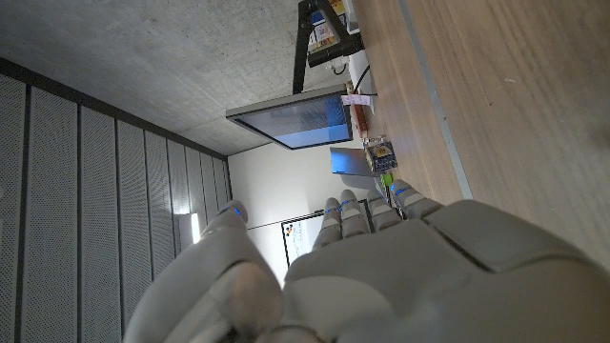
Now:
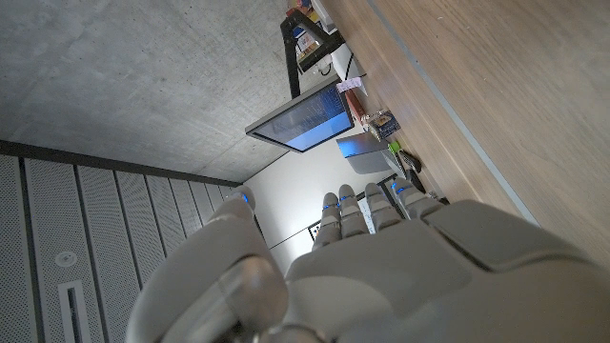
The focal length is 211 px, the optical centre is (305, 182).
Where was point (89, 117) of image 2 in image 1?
[53, 35]
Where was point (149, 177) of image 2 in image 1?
[120, 123]
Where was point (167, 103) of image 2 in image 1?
[154, 48]
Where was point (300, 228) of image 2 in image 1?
[274, 220]
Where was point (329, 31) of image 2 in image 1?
[350, 30]
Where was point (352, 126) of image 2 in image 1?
[350, 138]
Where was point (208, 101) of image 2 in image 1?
[203, 61]
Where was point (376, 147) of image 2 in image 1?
[367, 172]
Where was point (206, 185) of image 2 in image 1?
[186, 148]
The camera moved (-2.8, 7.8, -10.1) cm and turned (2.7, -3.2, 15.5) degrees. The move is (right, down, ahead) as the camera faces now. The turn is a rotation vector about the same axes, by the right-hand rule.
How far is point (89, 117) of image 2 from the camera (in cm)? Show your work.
In image 1: (53, 35)
Lens distortion: small, but non-square pixels can throw off triangulation
Estimated depth: about 115.0 cm
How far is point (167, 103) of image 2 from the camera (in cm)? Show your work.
In image 1: (154, 48)
Lens distortion: small, but non-square pixels can throw off triangulation
Estimated depth: about 131.0 cm
